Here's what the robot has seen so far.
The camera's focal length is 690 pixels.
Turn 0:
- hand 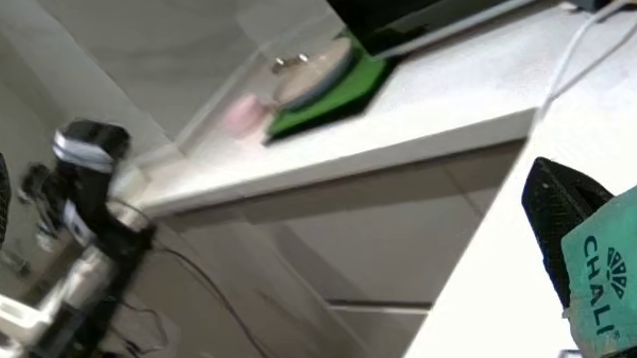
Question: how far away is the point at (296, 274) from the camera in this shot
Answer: 5 ft

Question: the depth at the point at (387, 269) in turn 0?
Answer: 4 ft

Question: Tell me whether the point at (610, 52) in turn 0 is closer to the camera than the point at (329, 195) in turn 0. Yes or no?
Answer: yes

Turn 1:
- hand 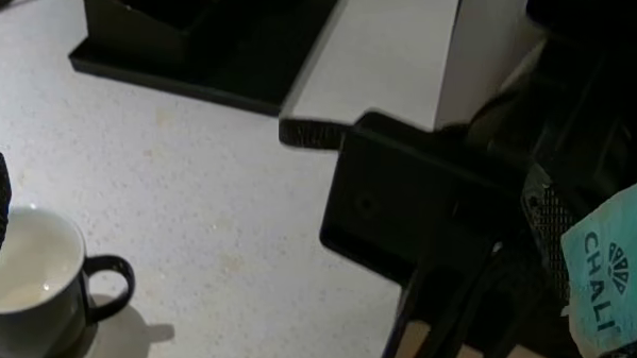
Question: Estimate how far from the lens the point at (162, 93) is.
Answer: 2 ft

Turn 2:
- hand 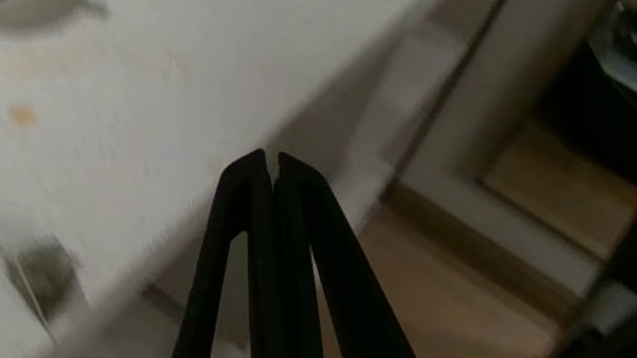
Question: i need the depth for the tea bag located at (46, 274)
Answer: 1 ft

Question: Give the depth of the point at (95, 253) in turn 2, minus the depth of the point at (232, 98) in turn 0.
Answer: -5 ft

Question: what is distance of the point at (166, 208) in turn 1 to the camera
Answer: 2 ft

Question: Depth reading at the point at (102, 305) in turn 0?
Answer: 5 ft

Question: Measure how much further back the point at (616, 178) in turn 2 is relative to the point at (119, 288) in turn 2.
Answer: 5 ft

